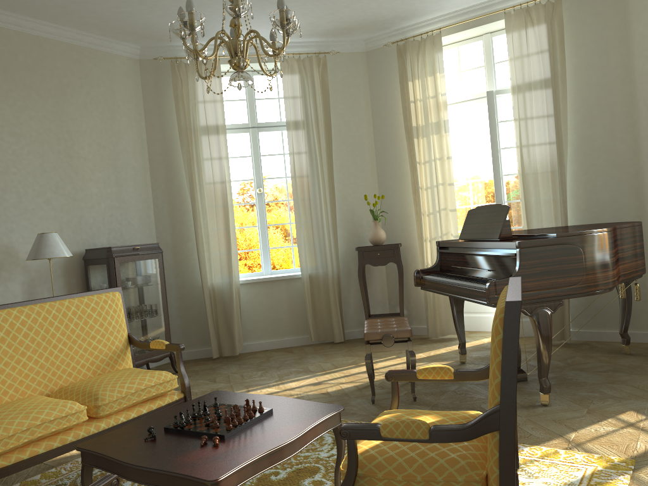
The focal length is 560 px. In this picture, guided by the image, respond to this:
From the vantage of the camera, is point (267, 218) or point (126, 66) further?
point (267, 218)

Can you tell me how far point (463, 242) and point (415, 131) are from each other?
214cm

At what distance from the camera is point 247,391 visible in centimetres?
495

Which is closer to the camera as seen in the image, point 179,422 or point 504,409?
point 504,409

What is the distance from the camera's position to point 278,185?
23.0ft

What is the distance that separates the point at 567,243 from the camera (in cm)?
385

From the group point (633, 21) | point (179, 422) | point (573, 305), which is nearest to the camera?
point (179, 422)

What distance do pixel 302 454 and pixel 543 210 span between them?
12.0 ft

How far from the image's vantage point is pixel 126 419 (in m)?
3.18

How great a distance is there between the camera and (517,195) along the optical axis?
6078mm

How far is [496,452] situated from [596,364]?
357 cm

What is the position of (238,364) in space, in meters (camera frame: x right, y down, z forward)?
(-0.92, 1.31, 6.05)

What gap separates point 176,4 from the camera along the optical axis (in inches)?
209

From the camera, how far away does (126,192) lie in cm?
617

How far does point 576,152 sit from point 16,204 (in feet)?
17.8

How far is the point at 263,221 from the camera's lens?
696 centimetres

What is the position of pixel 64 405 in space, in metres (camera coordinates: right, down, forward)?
(-1.36, 0.85, 2.95)

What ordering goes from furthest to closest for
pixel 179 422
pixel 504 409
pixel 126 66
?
pixel 126 66
pixel 179 422
pixel 504 409

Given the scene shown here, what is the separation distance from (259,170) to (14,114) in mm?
2726

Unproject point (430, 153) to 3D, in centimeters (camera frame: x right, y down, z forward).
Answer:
(120, -101, 632)

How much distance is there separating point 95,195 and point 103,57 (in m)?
1.51

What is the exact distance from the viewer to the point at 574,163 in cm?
563

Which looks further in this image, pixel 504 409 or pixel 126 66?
pixel 126 66
